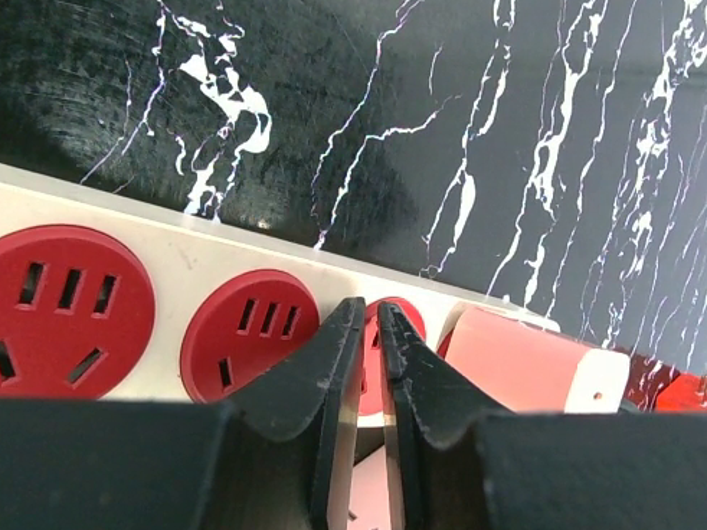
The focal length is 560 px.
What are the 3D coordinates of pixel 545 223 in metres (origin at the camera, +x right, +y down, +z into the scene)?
(0.091, -0.020, 0.263)

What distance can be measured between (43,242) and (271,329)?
5.3 cm

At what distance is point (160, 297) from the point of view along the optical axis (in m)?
0.115

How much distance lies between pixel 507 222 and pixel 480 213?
0.83 inches

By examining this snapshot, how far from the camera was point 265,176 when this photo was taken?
0.519 ft

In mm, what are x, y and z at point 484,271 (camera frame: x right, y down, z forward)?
(57, 3, 242)

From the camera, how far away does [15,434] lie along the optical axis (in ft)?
0.113

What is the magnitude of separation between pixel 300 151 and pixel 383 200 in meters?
0.039

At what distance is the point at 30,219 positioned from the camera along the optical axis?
9.6cm

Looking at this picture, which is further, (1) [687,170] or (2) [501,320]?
(1) [687,170]

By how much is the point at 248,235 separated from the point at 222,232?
11 mm

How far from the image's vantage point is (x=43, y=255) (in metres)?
0.097

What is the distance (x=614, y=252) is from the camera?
32.3cm

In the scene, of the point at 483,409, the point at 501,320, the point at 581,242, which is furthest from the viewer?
the point at 581,242

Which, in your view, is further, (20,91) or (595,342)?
(595,342)

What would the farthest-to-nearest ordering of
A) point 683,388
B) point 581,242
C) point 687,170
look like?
point 683,388 → point 687,170 → point 581,242

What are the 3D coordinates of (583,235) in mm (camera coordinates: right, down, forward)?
(122, -16, 293)

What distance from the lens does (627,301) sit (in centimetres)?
35.7

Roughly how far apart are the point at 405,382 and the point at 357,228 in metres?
0.099

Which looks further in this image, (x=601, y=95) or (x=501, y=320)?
(x=601, y=95)

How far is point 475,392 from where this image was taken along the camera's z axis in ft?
0.285

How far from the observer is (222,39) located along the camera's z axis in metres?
0.138

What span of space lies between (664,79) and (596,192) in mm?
84
